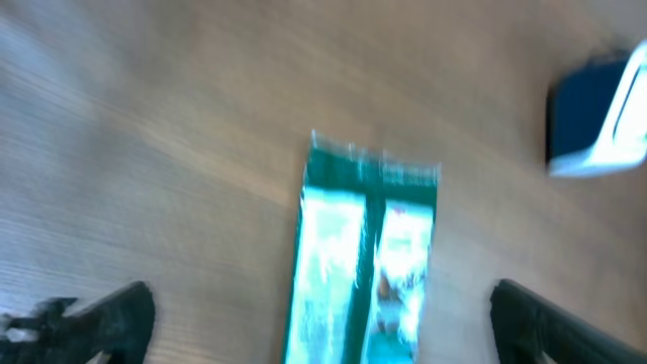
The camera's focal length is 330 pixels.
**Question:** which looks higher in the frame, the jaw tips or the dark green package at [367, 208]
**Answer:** the dark green package at [367, 208]

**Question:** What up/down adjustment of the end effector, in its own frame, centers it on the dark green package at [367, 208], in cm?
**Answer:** down 6.5

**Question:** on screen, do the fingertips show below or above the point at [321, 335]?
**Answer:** above

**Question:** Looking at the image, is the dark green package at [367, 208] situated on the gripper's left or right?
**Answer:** right

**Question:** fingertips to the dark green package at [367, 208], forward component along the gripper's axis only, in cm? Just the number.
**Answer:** 16.2

